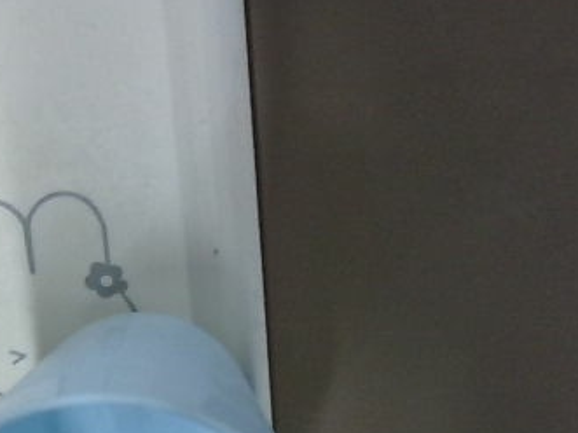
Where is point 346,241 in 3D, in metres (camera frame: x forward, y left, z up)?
(0.215, -0.015, -0.007)

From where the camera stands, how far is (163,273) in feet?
0.689

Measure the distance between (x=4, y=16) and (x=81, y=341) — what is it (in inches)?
3.19

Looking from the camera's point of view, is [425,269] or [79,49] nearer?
[79,49]

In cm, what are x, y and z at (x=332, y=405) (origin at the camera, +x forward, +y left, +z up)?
(22.3, -1.2, -5.2)

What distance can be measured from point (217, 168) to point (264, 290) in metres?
0.035

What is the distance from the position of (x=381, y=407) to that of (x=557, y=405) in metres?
0.049

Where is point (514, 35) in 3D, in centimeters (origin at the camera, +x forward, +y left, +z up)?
(21.0, -5.6, 4.5)

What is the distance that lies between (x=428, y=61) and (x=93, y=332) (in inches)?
4.24

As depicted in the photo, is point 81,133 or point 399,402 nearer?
point 81,133

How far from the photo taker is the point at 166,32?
19.9 cm

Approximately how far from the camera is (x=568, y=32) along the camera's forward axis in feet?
0.693

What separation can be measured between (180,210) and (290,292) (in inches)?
1.45

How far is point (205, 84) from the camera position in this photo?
20.1 centimetres

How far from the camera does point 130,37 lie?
0.199 meters

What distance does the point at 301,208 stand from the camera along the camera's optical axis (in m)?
0.212

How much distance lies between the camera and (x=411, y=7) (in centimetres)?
20.6

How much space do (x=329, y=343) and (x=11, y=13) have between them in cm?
11.7

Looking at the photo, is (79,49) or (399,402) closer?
(79,49)

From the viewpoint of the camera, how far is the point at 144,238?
0.208 m

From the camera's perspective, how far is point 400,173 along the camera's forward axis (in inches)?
8.40
